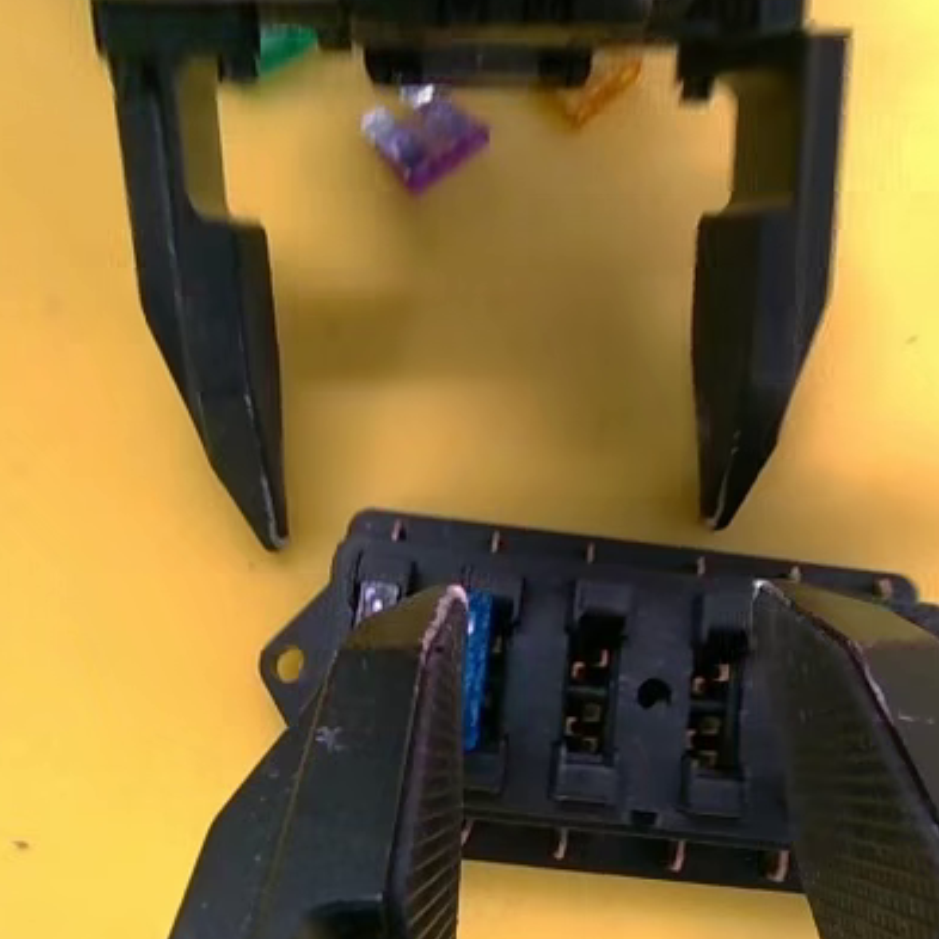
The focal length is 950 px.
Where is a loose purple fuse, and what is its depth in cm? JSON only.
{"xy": [426, 142], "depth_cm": 17.3}
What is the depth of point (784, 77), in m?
0.133
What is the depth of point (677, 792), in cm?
13.0
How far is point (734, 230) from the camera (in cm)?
14.0
